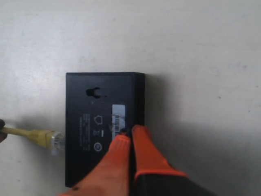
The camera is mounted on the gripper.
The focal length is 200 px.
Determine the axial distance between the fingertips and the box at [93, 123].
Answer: Roughly 12 mm.
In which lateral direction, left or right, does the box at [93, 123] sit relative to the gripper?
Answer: left
